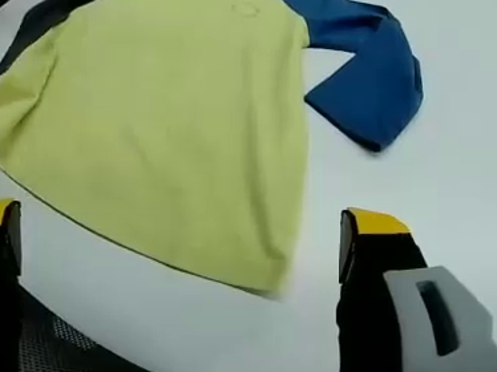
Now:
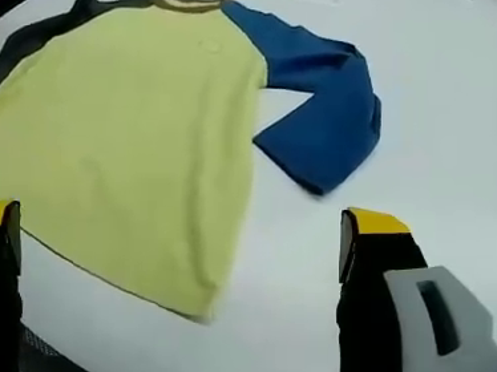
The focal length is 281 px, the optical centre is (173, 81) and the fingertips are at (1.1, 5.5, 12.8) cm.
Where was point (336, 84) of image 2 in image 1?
[375, 44]
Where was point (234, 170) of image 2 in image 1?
[289, 129]
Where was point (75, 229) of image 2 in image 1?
[119, 205]
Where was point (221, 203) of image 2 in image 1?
[280, 166]
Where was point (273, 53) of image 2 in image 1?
[310, 14]
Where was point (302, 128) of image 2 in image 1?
[349, 86]
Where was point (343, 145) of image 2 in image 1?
[392, 103]
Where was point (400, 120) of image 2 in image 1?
[441, 83]
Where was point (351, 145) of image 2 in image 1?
[399, 103]
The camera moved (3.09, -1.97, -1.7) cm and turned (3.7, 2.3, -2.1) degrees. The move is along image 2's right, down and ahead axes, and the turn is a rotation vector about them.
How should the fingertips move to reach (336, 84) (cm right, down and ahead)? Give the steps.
Match in image 1: (375, 44)
Lens distortion: too large to triangulate
Estimated depth ~ 27.9 cm
Right of the camera ~ 18.4 cm
Down from the camera ~ 0.3 cm
From the fingertips = (right, down, depth) - fingertips = (18.4, 0.3, 27.9) - (1.1, 5.5, 12.8) = (17.3, -5.2, 15.1) cm
Is that point where the fingertips would close? no
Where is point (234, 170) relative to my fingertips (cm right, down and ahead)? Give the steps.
Match in image 1: (289, 129)
Lens distortion: too large to triangulate
Estimated depth ~ 22.5 cm
Right of the camera ~ 5.1 cm
Down from the camera ~ 7.6 cm
From the fingertips = (right, down, depth) - fingertips = (5.1, 7.6, 22.5) - (1.1, 5.5, 12.8) = (4.0, 2.1, 9.7) cm
Is that point where the fingertips would close? no
